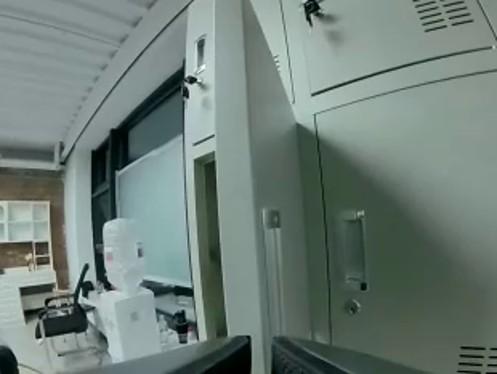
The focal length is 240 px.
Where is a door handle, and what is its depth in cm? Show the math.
Pixel: (353, 219)
Edges: (351, 210), (353, 289)
Size in pixels = sqrt((353 - 351)^2 + (289 - 210)^2) = 79 px
Physical size ≈ 10.6 cm
Distance = focal length * physical size / size in pixels = 240 * 10.6 / 79 = 32.2 cm
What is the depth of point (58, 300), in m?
2.223
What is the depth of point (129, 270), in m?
1.414
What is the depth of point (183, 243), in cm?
191.3
